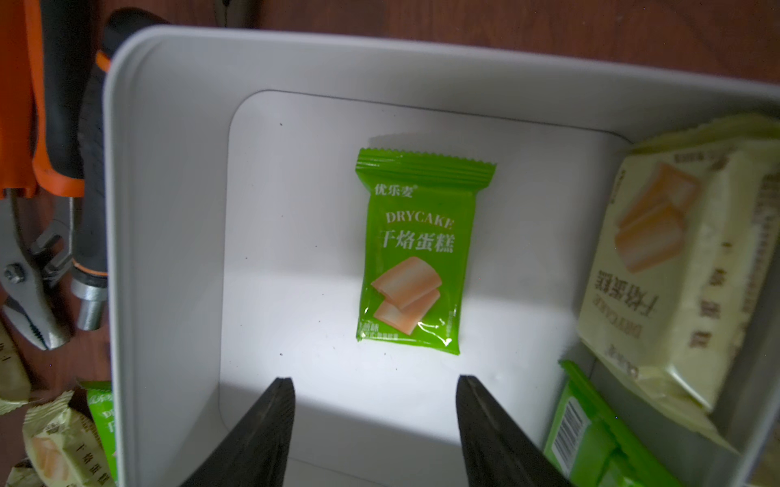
To be in line with the green cookie packet, the fingertips should slide 1.3 centimetres to the right.
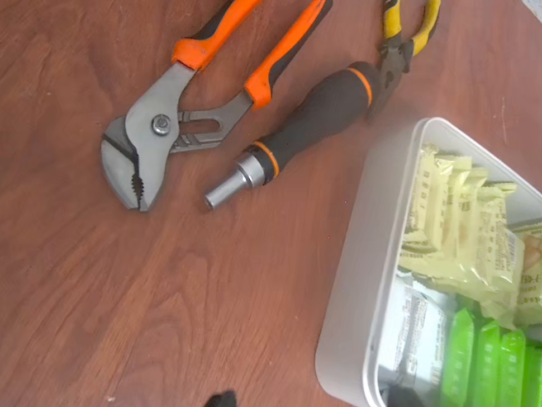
To be in line with the box at x=354, y=284, the fingertips should slide 2.4 centimetres to the right.
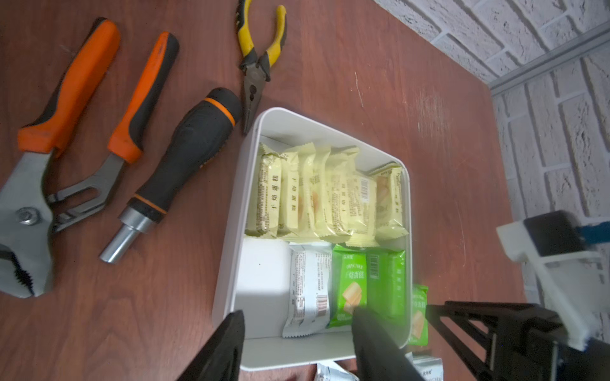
To be in line with the storage box at x=233, y=264, the fingertips should slide 4.8 centimetres to the left.
